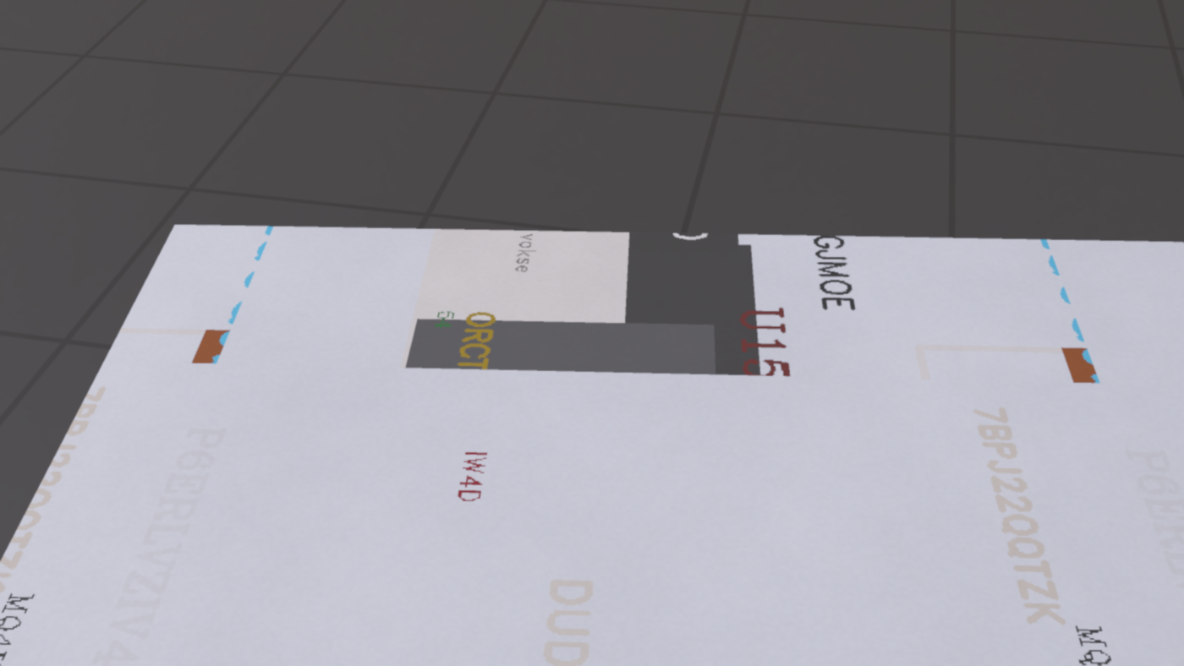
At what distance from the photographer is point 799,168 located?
291 mm

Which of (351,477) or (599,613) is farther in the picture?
(351,477)

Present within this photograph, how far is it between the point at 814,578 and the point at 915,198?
121 millimetres

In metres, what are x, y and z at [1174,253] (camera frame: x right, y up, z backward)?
(0.103, 0.014, -0.241)

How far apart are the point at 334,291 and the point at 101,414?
4.5 centimetres

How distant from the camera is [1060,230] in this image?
271mm

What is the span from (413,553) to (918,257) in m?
0.11

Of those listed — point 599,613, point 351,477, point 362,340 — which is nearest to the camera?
point 599,613

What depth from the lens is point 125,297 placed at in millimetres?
258

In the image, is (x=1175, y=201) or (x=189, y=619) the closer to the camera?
(x=189, y=619)

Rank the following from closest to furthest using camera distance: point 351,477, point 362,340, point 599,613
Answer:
point 599,613
point 351,477
point 362,340

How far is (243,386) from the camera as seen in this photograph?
8.51 inches

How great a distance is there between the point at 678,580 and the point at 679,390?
3.9cm

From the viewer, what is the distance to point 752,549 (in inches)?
7.39

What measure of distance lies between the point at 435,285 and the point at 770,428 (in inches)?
2.60

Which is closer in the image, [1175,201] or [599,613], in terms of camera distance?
[599,613]

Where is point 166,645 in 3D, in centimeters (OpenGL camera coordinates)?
(-5.5, -4.0, -17.6)

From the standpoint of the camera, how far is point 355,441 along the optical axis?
0.21 metres

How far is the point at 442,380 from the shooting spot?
0.22 m

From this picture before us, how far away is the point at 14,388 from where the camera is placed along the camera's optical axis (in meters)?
0.24

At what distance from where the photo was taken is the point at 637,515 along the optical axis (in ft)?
0.63

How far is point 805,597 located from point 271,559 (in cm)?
7.3

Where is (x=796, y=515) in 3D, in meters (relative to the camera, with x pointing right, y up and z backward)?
(0.029, -0.026, -0.193)
